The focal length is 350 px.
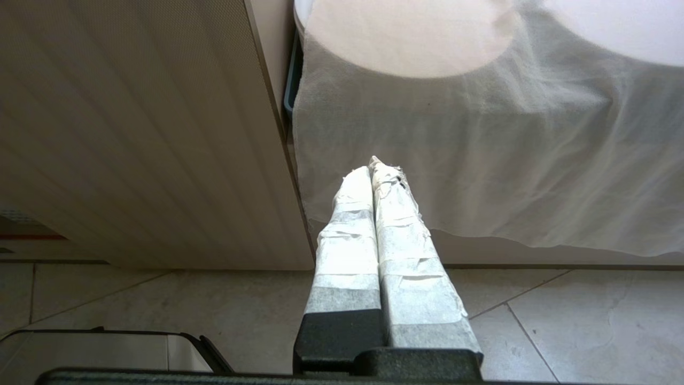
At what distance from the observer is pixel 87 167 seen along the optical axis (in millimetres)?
404

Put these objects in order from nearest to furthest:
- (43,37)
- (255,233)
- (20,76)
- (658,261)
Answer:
(43,37)
(20,76)
(255,233)
(658,261)

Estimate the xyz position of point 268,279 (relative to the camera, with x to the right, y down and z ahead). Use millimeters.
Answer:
(-161, 185, 740)

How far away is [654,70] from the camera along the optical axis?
33.7 cm

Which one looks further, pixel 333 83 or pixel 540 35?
pixel 540 35

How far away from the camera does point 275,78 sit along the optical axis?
332mm

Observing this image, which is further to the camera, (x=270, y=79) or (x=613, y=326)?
(x=613, y=326)

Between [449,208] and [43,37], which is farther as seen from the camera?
[449,208]

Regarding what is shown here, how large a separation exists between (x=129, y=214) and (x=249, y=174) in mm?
232

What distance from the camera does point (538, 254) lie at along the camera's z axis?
0.645 metres

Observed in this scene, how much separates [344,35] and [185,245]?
453 millimetres

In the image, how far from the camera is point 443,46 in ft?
1.159

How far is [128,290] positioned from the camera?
2.421ft

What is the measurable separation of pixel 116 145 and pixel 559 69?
0.481 meters

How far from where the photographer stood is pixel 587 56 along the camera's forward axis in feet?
1.162

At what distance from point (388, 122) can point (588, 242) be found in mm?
436

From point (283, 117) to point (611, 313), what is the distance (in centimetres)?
75.2

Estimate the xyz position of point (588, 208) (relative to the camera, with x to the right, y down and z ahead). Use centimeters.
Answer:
(34.1, 2.1, 47.8)

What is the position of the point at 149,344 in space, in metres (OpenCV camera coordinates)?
(-0.284, 0.220, 0.499)

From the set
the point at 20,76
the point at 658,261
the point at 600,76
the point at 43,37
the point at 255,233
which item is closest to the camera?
the point at 43,37

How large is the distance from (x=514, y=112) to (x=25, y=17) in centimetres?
41.9

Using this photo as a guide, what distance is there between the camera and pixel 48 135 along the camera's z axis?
361 mm

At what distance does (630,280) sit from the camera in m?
0.721
